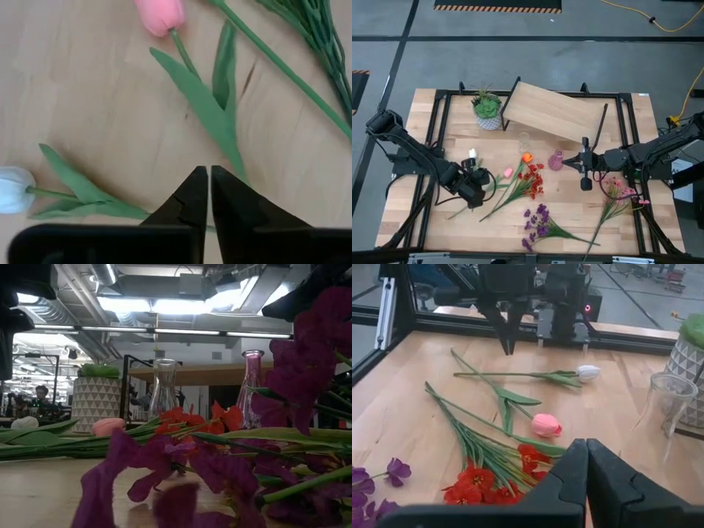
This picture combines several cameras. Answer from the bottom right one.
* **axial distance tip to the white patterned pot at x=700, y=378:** 0.293 m
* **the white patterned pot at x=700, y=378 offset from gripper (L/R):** right by 0.201 m
